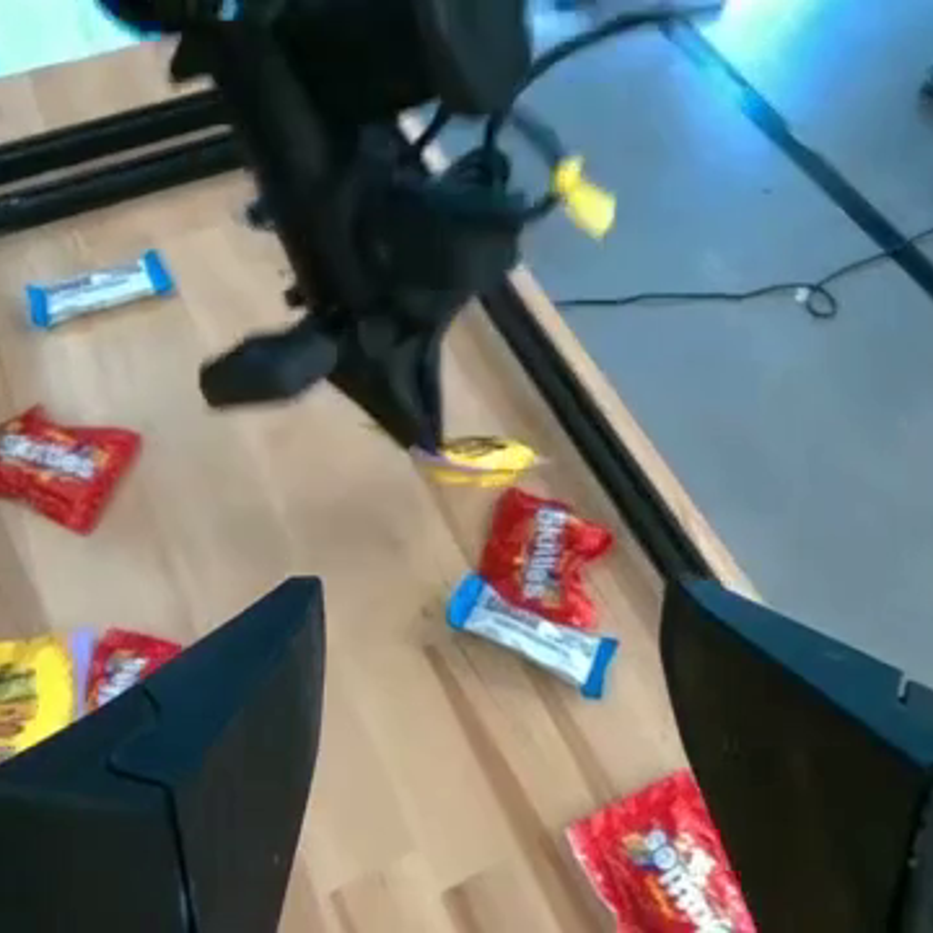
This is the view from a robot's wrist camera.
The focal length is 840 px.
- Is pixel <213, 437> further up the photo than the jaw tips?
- Yes.
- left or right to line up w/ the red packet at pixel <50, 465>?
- Left.
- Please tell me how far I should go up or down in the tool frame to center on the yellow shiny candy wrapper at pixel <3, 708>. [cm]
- Down: 20.4 centimeters.
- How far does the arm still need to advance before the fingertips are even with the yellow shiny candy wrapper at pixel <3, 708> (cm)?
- About 25.2 centimeters.
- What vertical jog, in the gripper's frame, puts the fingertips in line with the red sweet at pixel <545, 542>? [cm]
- Down: 15.0 centimeters.
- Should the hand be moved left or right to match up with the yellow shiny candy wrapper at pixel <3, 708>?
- Left.
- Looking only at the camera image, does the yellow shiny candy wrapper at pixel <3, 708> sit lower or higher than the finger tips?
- Lower.
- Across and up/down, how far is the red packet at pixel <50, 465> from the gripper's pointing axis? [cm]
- Left: 23.0 centimeters and down: 11.4 centimeters.
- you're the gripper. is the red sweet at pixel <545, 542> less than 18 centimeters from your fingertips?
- No.
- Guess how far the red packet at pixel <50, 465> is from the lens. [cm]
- About 48.8 centimeters.
